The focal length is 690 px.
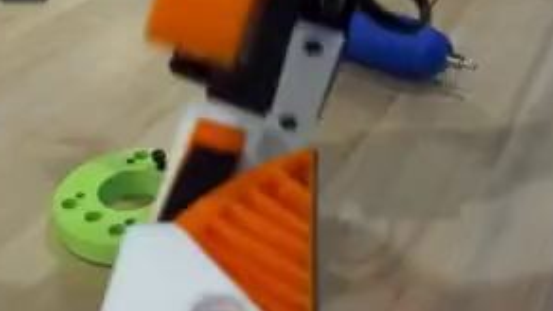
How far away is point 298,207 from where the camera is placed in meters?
0.182

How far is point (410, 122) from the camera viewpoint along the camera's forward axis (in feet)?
1.664

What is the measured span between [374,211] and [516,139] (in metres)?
0.137

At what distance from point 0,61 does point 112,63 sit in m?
0.090

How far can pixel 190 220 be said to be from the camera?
0.171 m

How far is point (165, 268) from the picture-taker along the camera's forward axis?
14.5 cm

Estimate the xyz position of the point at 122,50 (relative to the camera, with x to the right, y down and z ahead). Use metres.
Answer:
(-0.130, -0.089, 0.587)

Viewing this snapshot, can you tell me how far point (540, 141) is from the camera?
0.490 m

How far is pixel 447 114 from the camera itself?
0.518m

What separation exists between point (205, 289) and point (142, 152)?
30.6cm

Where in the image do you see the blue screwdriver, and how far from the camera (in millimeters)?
(394, 46), 533 millimeters

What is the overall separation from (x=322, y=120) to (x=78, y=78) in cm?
19.8

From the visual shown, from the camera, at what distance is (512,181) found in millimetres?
454

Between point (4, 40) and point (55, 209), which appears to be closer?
point (55, 209)

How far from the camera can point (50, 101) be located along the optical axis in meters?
0.524

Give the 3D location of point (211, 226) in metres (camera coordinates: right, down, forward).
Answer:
(-0.016, 0.017, 0.168)

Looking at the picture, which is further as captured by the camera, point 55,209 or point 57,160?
point 57,160

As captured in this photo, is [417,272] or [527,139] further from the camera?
[527,139]

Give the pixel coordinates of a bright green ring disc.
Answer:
[112, 209]
